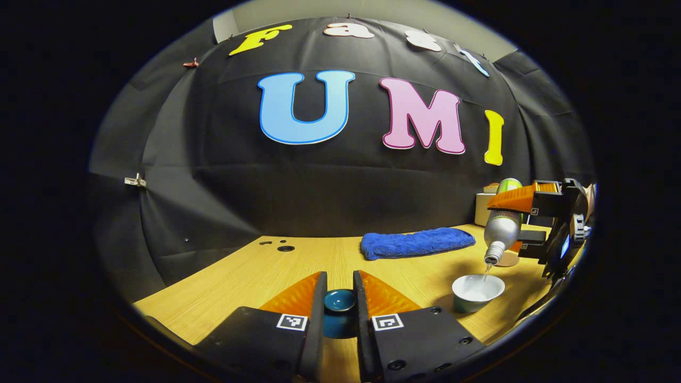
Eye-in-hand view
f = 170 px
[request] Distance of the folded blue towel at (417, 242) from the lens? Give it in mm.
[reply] It's 444 mm away.
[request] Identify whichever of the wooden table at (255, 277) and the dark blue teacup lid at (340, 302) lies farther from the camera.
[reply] The wooden table.
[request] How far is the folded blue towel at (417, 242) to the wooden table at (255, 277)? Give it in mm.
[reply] Roughly 434 mm in a straight line.
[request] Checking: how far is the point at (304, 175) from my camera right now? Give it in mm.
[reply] Roughly 533 mm from the viewpoint.
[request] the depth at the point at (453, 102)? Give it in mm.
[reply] About 485 mm.
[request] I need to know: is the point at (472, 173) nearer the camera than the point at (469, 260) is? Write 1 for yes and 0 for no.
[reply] 0
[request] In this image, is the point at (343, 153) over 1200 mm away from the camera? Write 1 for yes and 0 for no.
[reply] 0
